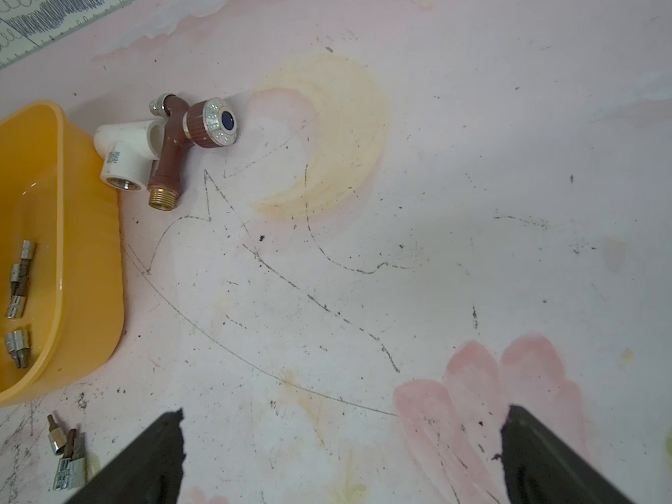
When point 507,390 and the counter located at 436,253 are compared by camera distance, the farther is the counter located at 436,253.
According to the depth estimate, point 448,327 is 21.9 cm from the camera.
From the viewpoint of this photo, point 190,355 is 27.3 cm away.
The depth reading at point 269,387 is 24.7 cm.
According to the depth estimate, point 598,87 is 22.2 cm from the camera.
